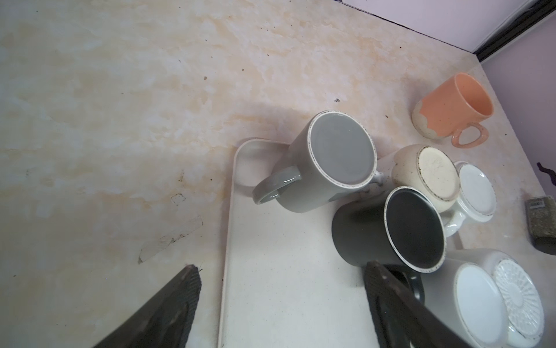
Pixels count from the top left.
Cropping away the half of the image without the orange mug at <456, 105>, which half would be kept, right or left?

right

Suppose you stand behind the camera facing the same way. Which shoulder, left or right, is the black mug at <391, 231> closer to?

right

